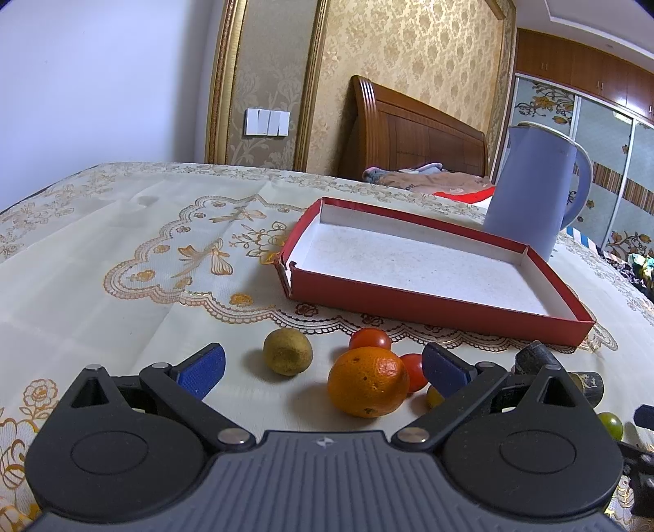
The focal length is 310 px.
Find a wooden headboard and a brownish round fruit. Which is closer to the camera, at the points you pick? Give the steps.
Wooden headboard: pixel (409, 139), depth ≈ 141.5 cm
Brownish round fruit: pixel (287, 351), depth ≈ 17.0 cm
Comparison: 17.0 < 141.5
Closer: brownish round fruit
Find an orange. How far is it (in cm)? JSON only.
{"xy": [368, 383], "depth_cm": 14.0}
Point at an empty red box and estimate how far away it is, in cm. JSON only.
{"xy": [429, 305], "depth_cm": 22.4}
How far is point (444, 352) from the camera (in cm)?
11.7
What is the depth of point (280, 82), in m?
0.88
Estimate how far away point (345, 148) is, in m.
1.26
